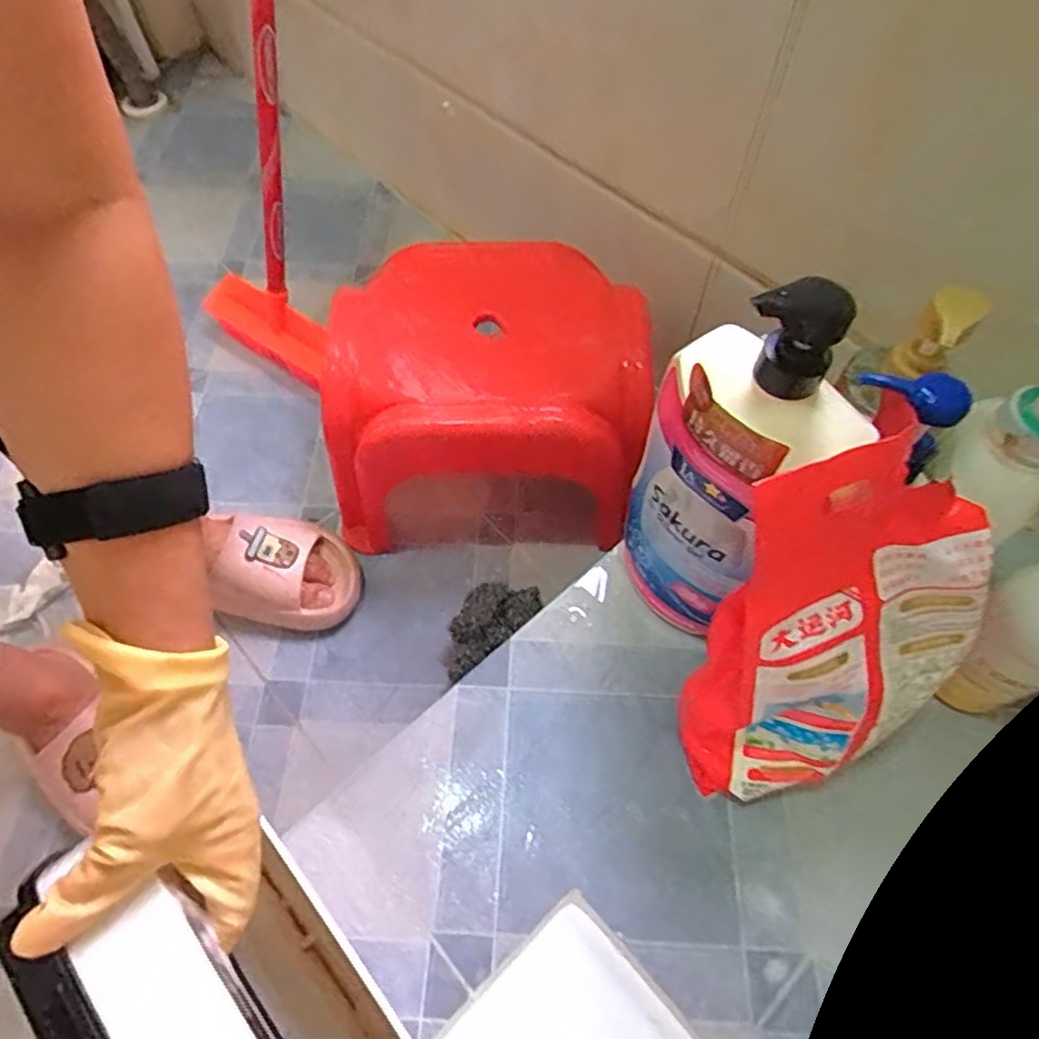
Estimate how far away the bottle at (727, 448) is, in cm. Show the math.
Edge pixels: (855, 302), (627, 561)
Actual span ≈ 23.2 cm
Span in pixels = √((855 - 627)² + (561 - 302)²) = 345 px
Focal length ≈ 670 px
Distance = focal length · actual span / span in pixels = 670 · 23.2 / 345 = 45.1 cm
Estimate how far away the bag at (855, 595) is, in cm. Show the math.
Edge pixels: (681, 745), (987, 517)
Actual span ≈ 24.1 cm
Span in pixels = √((987 - 681)² + (745 - 517)²) = 382 px
Distance = focal length · actual span / span in pixels = 670 · 24.1 / 382 = 42.3 cm
